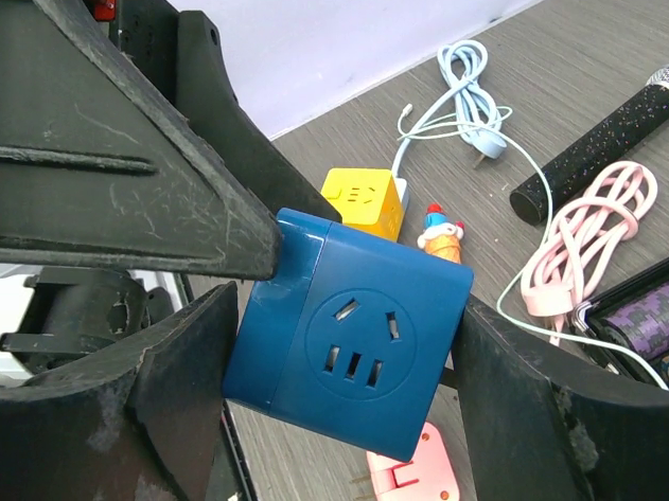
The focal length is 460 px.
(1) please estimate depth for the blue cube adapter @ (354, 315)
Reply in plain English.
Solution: The estimated depth of the blue cube adapter @ (354, 315) from the camera is 125 millimeters.
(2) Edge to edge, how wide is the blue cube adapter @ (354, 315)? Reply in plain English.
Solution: The true width of the blue cube adapter @ (354, 315) is 56 millimeters.
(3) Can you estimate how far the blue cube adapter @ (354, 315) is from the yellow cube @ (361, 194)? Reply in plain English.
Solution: The estimated distance from the blue cube adapter @ (354, 315) to the yellow cube @ (361, 194) is 270 millimeters.
